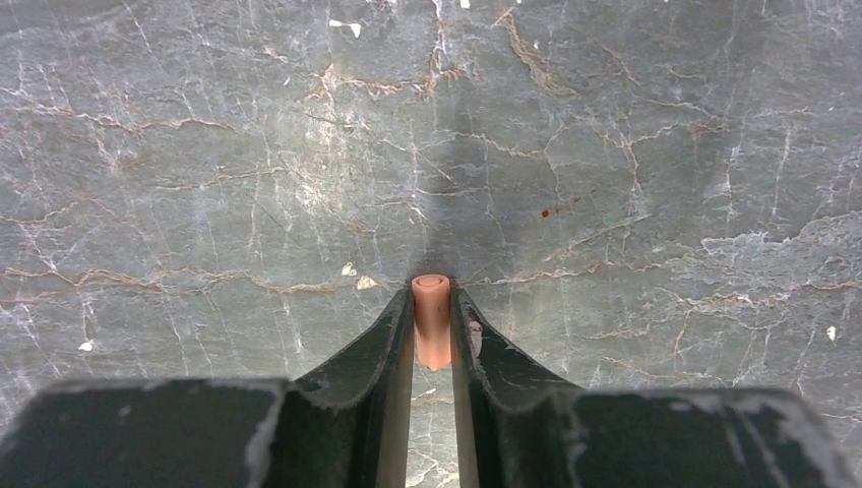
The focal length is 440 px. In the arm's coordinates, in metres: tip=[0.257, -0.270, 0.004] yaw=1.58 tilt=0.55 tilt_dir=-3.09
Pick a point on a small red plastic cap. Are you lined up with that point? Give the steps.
Small red plastic cap: pixel (432, 315)
Where the gripper would land: (432, 300)
Offset right in the picture ≈ 0.000 m
Offset up in the picture ≈ -0.003 m
Picture right, in the arm's axes = (cos(yaw), sin(yaw)) = (cos(1.58), sin(1.58)) = (-0.009, 1.000)
Picture up, in the arm's axes = (-sin(yaw), cos(yaw)) = (-1.000, -0.009)
Move = offset right · picture right + offset up · picture up = 0.000 · (-0.009, 1.000) + (-0.003) · (-1.000, -0.009) = (0.003, 0.000) m
Target = tip + move = (0.257, -0.270) + (0.003, 0.000) = (0.260, -0.270) m
Distance to move = √(0.003² + 0.000²) = 0.003 m
Lined up (within 0.02 m)? 0.003 < 0.02, so yes
